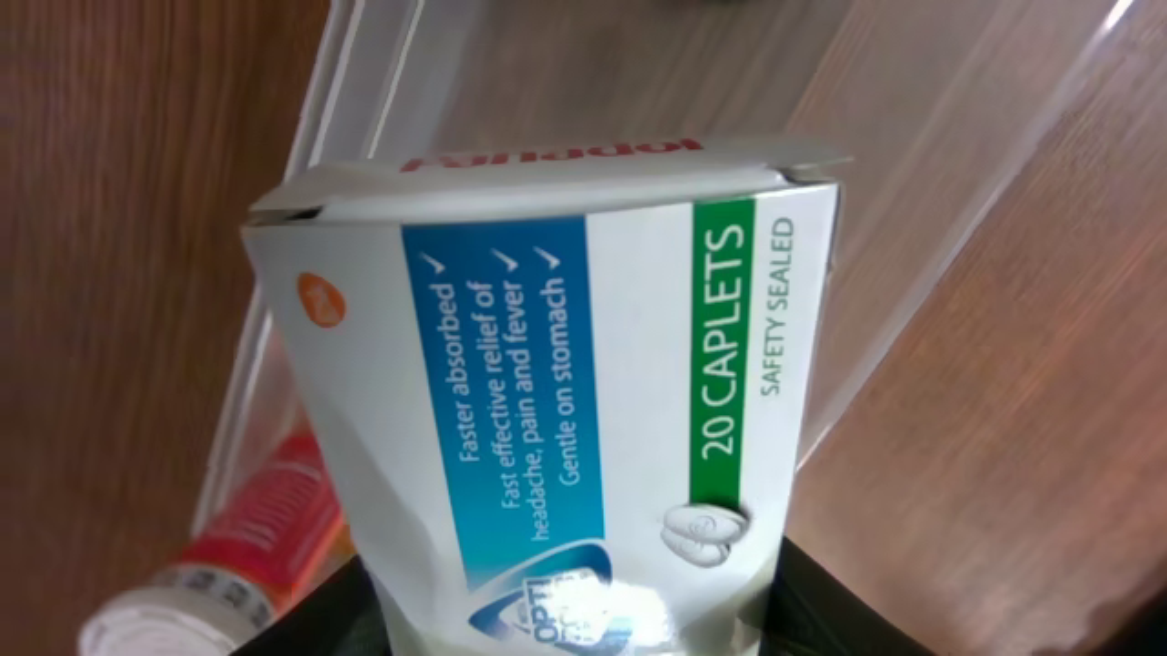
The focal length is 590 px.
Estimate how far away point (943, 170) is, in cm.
21.9
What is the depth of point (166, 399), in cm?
25.0
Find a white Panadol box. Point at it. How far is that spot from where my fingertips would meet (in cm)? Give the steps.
Where the fingertips would meet: at (580, 538), depth ≈ 9.5 cm
White Panadol box: at (544, 303), depth ≈ 5.4 cm
Ahead = object depth - fingertip depth = 5.4 - 9.5 = -4.1 cm
Right of the fingertips ≈ -0.3 cm
Down from the fingertips ≈ -3.6 cm
Total distance = √(ahead² + right² + down²) = √((-4.1)² + (-0.3)² + (-3.6)²) = 5.5 cm
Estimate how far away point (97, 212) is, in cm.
21.8
